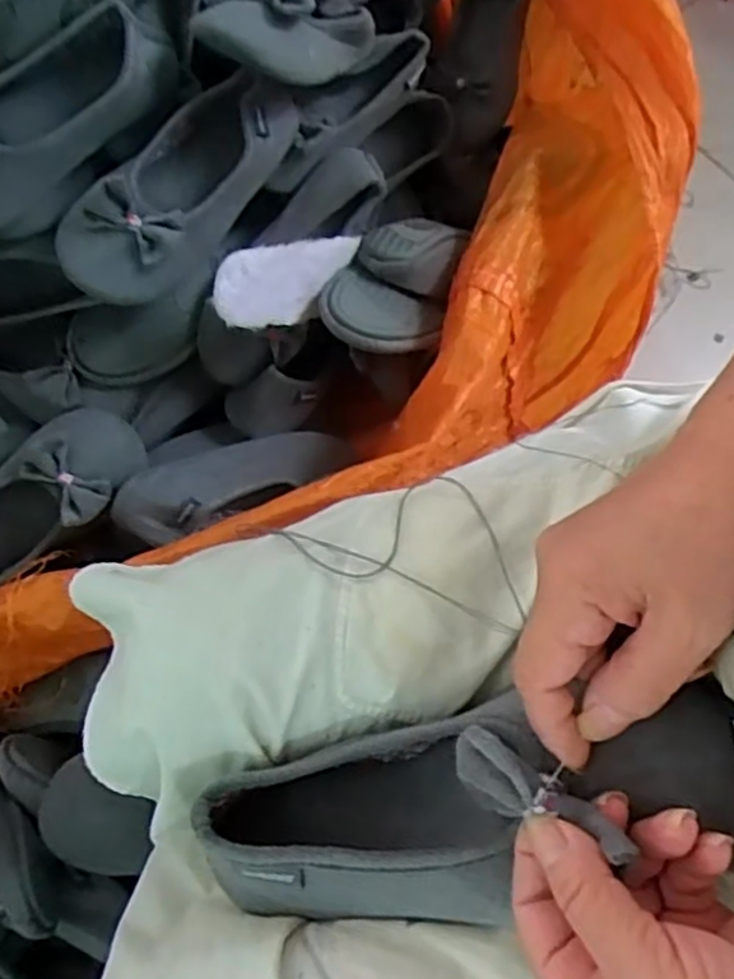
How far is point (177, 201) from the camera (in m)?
0.59
